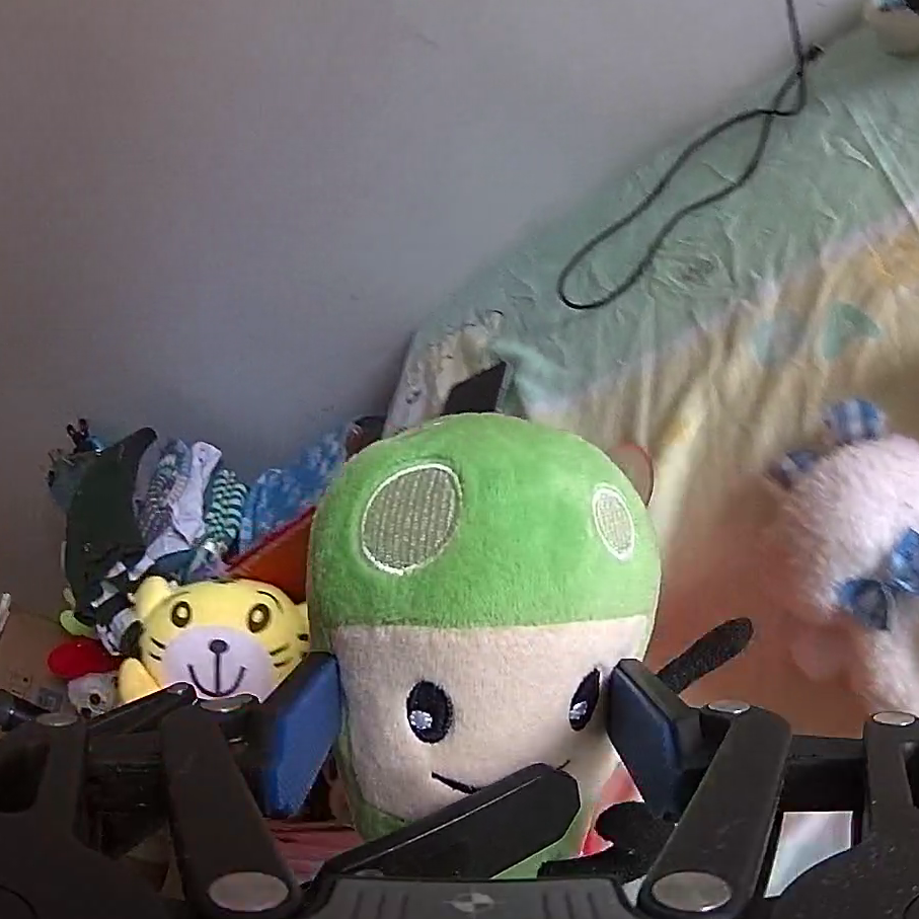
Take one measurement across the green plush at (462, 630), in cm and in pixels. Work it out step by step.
Real size: about 5.9 cm
Edge pixels: (310, 607), (630, 657)
Size in pixels = sqrt((630 - 310)^2 + (657 - 607)^2) = 324 px
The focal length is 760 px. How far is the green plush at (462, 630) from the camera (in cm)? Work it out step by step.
Distance from the camera = focal length * real size / size in pixels = 760 * 5.9 / 324 = 13.8 cm
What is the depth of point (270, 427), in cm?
105.0
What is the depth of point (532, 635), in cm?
12.4
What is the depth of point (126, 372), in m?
0.993
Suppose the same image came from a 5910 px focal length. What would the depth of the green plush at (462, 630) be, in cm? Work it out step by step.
Distance from the camera = focal length * real size / size in pixels = 5910 * 5.9 / 324 = 107.6 cm
